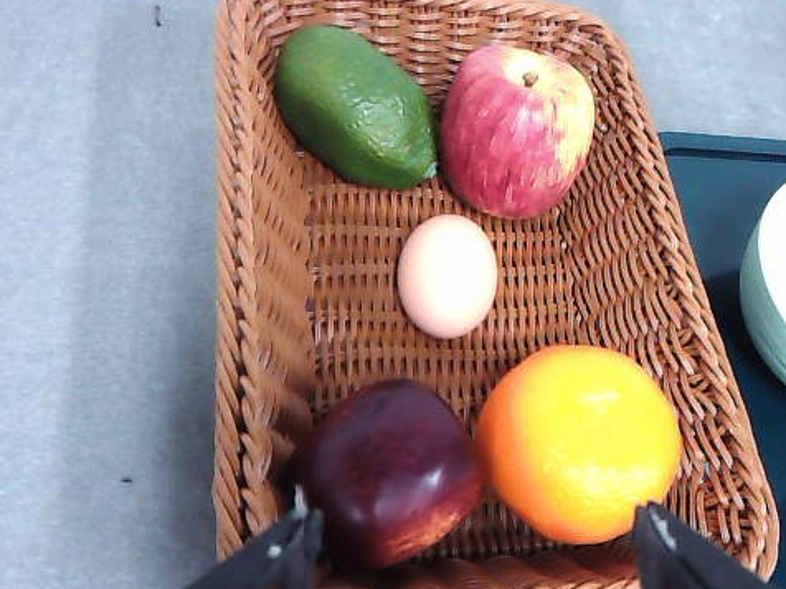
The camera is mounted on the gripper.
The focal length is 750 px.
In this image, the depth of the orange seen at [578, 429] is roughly 11 inches.
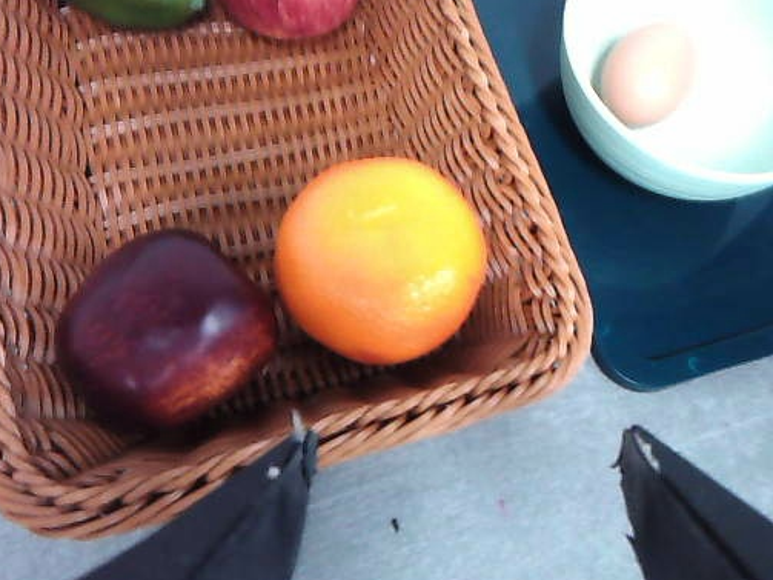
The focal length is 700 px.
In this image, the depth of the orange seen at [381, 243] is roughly 9 inches.
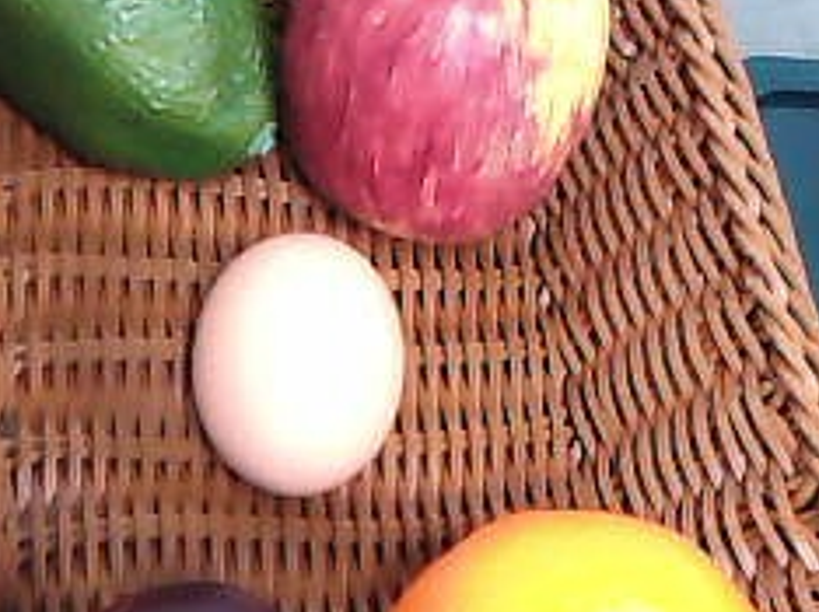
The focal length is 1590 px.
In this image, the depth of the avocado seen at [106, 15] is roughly 13 inches.
